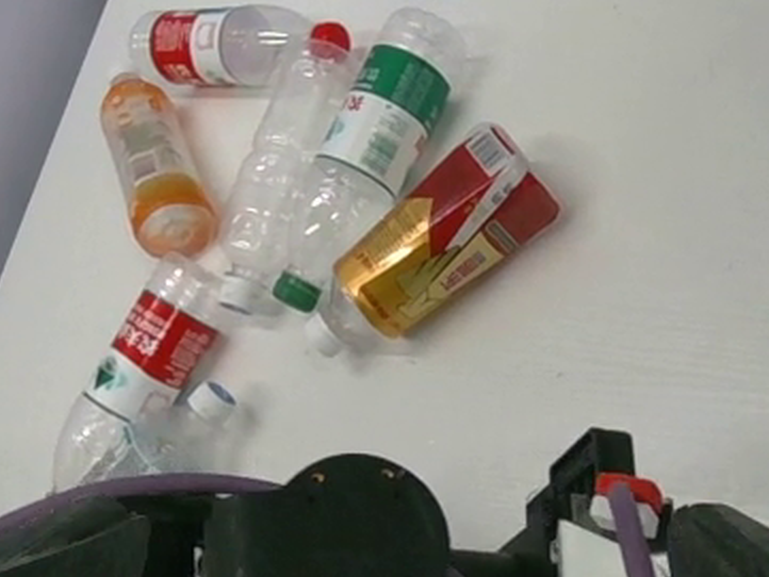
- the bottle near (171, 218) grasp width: 6.0 centimeters
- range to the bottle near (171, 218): 71.8 centimeters
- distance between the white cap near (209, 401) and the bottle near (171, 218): 16.5 centimeters
